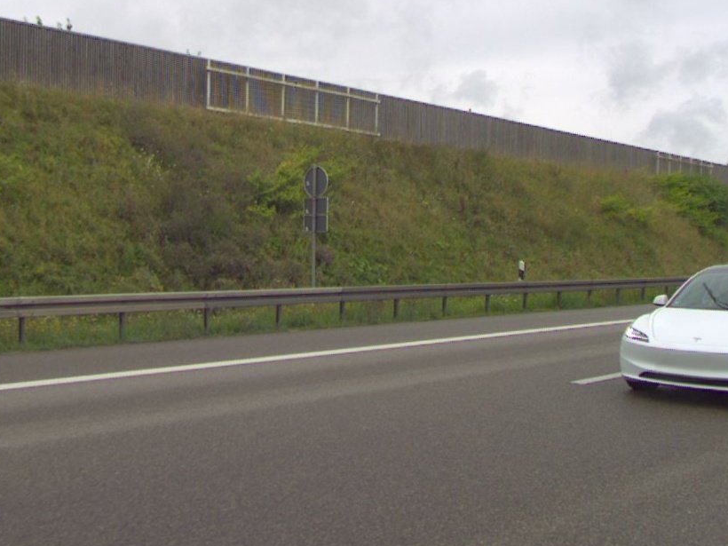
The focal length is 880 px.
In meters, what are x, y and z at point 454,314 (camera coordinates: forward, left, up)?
(21.54, -2.01, -0.94)

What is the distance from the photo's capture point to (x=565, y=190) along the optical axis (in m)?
45.8

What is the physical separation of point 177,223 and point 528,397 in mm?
13949

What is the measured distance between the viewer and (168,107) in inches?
1130

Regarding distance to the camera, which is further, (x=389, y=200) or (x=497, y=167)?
(x=497, y=167)

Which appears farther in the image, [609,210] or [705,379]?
[609,210]

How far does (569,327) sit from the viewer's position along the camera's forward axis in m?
19.0

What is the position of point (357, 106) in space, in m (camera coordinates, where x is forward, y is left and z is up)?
(39.38, 0.37, 7.04)

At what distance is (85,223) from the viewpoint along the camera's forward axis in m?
20.4

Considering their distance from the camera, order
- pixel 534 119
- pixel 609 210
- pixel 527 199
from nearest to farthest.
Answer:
1. pixel 527 199
2. pixel 609 210
3. pixel 534 119

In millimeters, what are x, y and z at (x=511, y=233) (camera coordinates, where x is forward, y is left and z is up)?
(35109, -5390, 1471)

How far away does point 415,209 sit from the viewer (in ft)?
106

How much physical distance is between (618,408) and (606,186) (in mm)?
43044

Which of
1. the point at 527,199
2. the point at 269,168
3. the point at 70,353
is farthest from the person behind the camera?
the point at 527,199

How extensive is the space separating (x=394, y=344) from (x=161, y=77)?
19382 mm

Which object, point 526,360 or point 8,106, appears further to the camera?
point 8,106

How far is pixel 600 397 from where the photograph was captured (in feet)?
32.7

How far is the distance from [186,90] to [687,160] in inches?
1859

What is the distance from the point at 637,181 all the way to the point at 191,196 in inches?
1504

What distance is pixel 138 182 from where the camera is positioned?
23457 mm

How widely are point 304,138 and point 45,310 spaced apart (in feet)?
56.3

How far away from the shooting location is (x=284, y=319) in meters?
17.8

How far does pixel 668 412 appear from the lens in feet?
29.8
